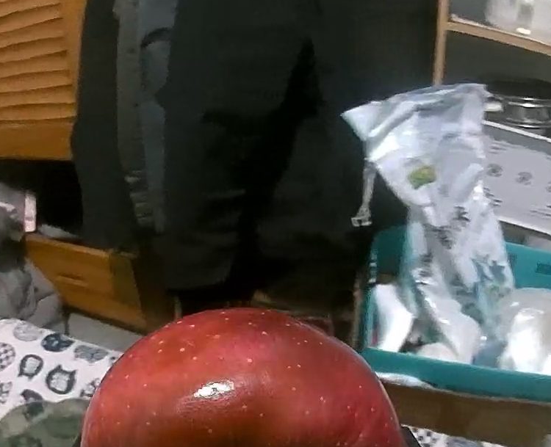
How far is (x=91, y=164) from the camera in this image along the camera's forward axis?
671 millimetres

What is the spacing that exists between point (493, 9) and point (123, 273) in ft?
2.84

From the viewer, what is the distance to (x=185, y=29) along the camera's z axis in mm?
521

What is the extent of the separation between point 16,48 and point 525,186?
3.006ft

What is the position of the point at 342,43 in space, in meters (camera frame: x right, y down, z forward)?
(0.086, -0.233, 0.546)

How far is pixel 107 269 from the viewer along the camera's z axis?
90.5 centimetres

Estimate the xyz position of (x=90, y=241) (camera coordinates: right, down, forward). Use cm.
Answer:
(-31.2, 2.3, 72.8)

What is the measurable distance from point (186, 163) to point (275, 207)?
171mm

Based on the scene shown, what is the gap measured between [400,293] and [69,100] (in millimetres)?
633

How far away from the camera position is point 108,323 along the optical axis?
101.5cm

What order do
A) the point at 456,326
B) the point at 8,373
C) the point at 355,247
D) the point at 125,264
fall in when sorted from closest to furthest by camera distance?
the point at 8,373
the point at 456,326
the point at 355,247
the point at 125,264

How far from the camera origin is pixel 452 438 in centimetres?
35.9

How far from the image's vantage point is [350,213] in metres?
0.62

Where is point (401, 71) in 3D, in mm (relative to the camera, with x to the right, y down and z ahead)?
(184, -230, 628)

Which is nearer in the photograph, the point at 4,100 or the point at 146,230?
the point at 146,230

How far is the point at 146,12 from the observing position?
533 mm

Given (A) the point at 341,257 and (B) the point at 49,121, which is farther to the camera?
(B) the point at 49,121

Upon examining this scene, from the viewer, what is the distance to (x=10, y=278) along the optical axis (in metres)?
0.89

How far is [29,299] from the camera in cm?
92.2

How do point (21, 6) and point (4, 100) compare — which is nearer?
point (21, 6)

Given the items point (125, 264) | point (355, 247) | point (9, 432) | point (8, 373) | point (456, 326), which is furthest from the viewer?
point (125, 264)

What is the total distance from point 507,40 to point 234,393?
74.0cm

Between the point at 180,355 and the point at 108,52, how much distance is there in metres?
0.62
